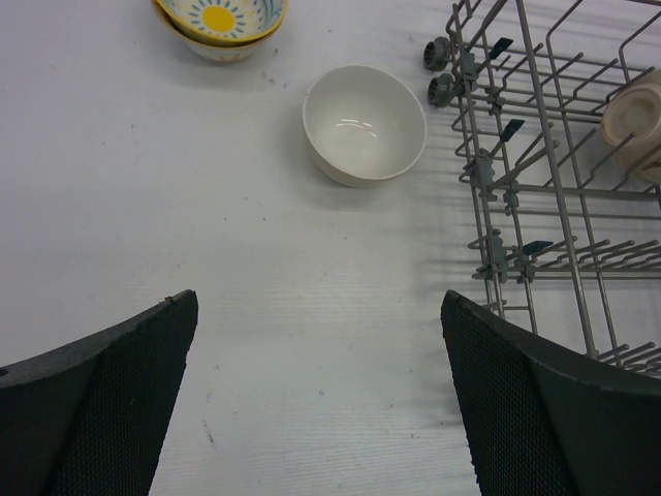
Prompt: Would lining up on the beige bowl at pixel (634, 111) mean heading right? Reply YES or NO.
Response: YES

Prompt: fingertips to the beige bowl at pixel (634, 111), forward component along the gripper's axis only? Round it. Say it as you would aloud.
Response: Twenty-eight centimetres

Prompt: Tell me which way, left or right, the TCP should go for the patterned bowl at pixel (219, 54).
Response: Left

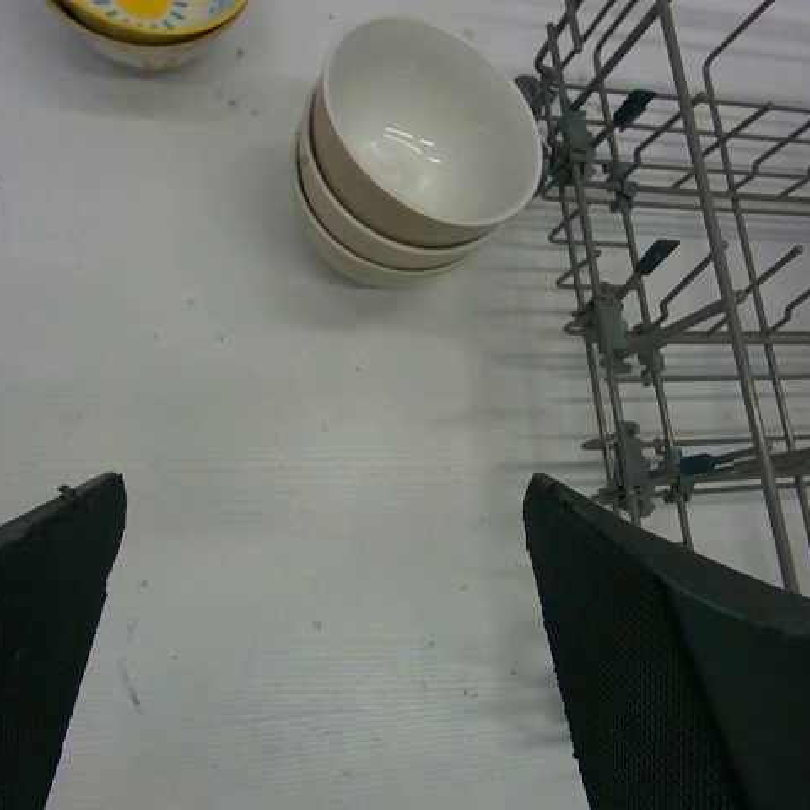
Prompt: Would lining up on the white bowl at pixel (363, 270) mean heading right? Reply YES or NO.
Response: YES

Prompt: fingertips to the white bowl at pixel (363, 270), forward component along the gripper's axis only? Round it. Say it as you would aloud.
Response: Twenty centimetres

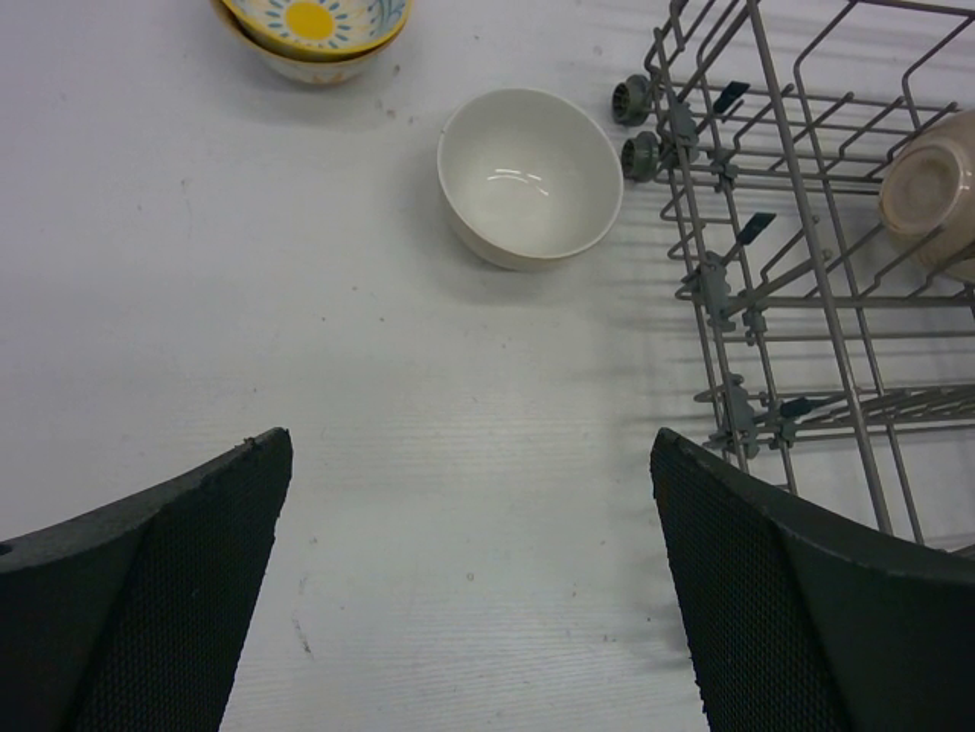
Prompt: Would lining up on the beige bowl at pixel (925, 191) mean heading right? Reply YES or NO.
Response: YES

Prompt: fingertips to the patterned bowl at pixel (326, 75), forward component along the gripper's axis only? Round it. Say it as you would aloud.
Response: Thirty centimetres

